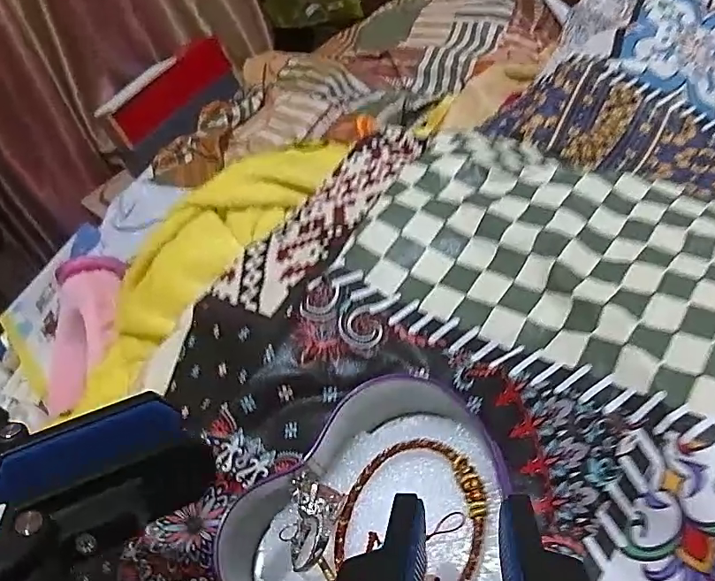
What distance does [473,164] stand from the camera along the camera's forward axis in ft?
0.877

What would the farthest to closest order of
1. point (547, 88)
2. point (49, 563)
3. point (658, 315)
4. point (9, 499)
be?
point (547, 88) > point (658, 315) > point (9, 499) > point (49, 563)

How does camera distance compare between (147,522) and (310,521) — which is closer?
(147,522)

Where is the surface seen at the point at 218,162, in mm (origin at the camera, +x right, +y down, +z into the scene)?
(-196, -181, 736)

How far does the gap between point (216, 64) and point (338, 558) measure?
1092mm

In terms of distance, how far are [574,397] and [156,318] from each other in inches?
12.78

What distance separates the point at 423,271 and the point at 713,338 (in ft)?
0.410

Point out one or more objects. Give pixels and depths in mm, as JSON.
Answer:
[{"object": "heart-shaped tin", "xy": [381, 398], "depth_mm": 183}]

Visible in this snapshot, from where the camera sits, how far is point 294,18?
151.1cm

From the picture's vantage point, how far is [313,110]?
738 millimetres

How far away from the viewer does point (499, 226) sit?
0.237 meters

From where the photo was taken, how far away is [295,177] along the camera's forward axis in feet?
1.372

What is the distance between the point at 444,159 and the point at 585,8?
33.0 cm

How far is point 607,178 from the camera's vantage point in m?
0.239

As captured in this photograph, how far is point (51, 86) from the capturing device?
4.388ft

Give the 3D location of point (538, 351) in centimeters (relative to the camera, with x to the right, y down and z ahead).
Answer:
(6.7, 2.2, 19.4)

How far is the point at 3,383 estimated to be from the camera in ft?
2.310
